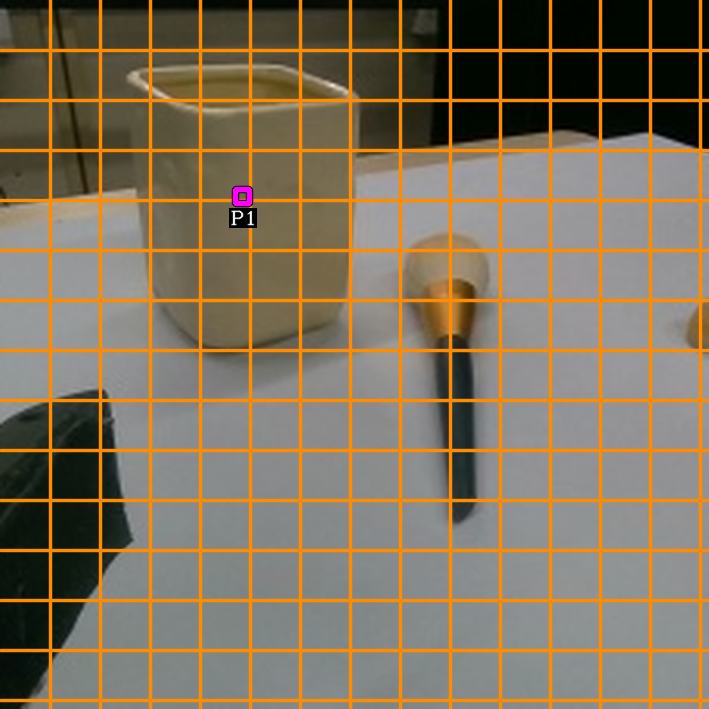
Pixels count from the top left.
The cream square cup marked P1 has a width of 0.097 metres.
